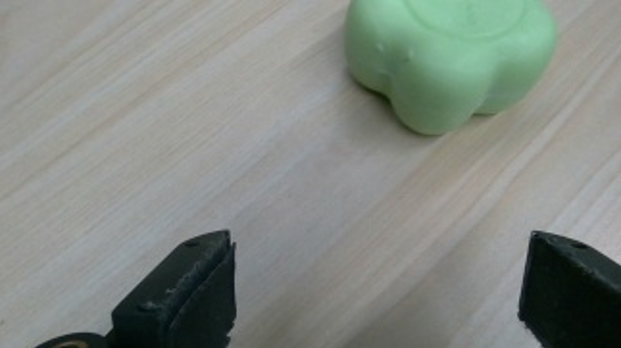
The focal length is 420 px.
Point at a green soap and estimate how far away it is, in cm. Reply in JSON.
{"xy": [450, 54], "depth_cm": 11.7}
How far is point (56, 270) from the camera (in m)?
0.127
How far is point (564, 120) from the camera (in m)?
0.155
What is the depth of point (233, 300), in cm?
9.3
